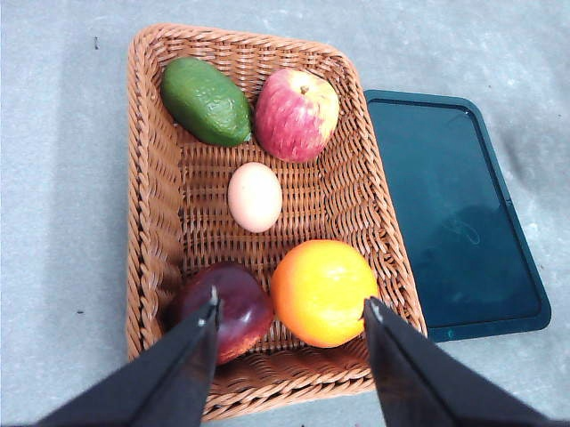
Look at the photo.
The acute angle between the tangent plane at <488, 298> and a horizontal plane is 1 deg.
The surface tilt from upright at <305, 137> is 21 deg.
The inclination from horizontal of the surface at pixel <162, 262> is 70 deg.
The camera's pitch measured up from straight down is 28 deg.
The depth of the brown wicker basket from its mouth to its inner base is 56 mm.
